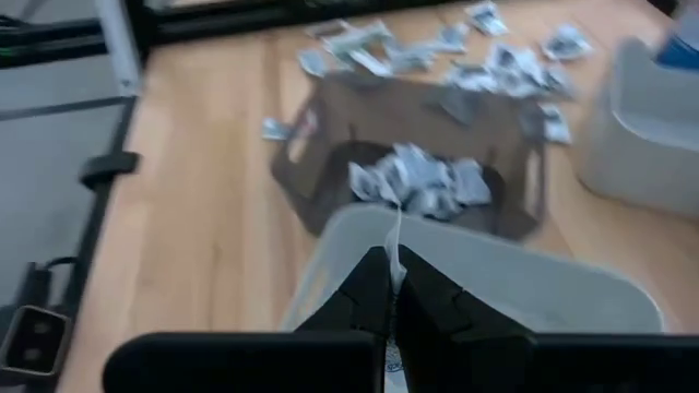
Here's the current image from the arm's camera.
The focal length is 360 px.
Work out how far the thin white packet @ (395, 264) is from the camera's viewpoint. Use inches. Maybe 3.5 in.
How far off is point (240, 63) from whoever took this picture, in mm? I'd say 483 mm.
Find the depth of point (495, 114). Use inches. 12.3 in.
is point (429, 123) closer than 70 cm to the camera yes
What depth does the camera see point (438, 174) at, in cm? Around 33.3 cm.
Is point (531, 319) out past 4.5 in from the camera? yes
